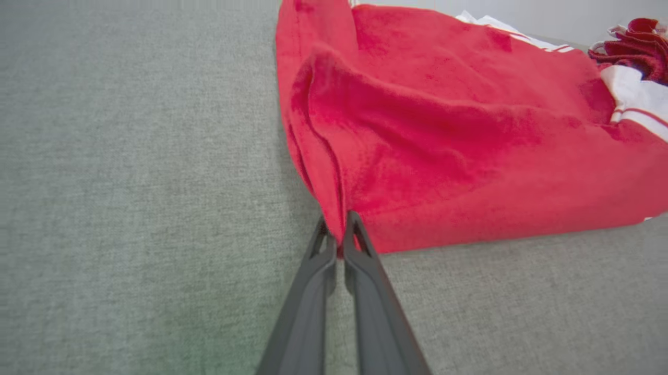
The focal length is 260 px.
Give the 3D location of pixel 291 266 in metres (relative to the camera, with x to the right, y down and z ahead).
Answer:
(-0.018, 0.029, 0.109)

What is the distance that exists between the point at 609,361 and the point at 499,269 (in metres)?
0.08

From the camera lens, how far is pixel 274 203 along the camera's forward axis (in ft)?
0.40

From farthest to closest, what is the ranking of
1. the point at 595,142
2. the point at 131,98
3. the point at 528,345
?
the point at 595,142
the point at 131,98
the point at 528,345

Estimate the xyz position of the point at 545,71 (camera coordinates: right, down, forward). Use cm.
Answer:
(21.2, -12.9, 24.6)

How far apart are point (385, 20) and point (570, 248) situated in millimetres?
214

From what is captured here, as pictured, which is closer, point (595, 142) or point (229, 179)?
point (229, 179)

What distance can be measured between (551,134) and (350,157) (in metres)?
0.16

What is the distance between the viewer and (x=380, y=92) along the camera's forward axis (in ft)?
0.46

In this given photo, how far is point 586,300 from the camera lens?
0.13 metres

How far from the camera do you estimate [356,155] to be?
0.13 metres

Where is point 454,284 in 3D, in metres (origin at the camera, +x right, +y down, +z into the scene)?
(0.057, 0.041, 0.120)

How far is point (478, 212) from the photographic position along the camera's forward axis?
0.448ft

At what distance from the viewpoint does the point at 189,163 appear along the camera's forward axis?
0.12m

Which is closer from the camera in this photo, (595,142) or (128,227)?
(128,227)

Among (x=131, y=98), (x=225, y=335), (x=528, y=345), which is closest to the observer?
(x=225, y=335)

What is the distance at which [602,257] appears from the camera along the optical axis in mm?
148

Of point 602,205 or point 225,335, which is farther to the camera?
point 602,205

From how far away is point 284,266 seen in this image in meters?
0.11

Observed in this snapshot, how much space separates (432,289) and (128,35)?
0.26 meters

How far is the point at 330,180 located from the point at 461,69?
0.529ft

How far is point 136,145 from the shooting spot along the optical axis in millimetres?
125

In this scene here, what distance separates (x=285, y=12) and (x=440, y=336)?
237 mm
